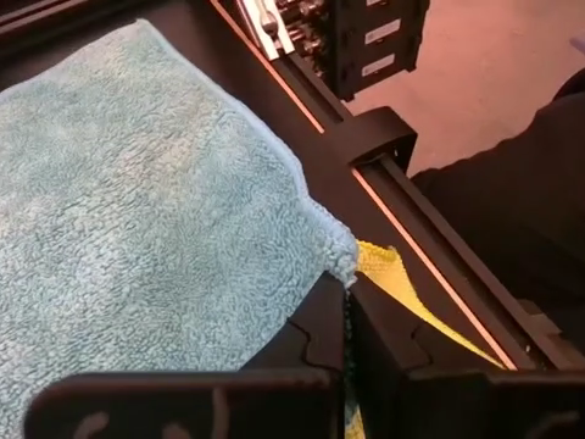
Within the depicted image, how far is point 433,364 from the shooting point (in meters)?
0.058

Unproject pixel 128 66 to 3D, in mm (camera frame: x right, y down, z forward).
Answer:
(-96, -90, 235)

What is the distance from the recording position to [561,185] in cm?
46.0

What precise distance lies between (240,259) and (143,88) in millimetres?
124

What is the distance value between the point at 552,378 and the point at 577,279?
551mm

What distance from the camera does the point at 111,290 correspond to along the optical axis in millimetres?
176

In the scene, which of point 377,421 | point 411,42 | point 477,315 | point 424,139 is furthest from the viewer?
point 424,139

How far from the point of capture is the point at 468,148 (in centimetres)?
120.1

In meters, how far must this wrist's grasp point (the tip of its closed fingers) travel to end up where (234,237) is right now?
0.076

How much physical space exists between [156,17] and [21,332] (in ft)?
0.763

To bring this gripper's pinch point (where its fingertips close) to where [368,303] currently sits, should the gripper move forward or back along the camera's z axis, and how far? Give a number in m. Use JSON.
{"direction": "back", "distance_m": 0.026}

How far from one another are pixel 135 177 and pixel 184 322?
3.18 inches

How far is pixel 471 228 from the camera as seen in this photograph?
1.721 ft

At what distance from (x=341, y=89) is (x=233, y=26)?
203mm

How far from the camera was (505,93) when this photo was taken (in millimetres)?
1294

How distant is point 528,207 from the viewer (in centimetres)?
47.7

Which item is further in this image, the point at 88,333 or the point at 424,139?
the point at 424,139

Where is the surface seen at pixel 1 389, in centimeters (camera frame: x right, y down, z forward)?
(-11.7, 6.9, 16.2)

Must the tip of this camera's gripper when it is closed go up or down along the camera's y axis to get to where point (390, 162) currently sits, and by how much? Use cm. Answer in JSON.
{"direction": "up", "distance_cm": 5.1}

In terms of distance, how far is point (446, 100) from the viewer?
4.277 ft

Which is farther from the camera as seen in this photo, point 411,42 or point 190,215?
point 411,42

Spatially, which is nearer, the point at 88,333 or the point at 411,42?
the point at 88,333

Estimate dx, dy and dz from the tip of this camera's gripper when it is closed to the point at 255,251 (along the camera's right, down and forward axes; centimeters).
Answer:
(-3.0, -0.7, 5.5)

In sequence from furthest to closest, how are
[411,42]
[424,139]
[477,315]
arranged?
[424,139]
[411,42]
[477,315]

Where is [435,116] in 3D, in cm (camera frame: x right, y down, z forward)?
(46.9, -33.7, 127.5)

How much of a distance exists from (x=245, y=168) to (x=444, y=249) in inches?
3.96

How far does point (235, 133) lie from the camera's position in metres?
0.193
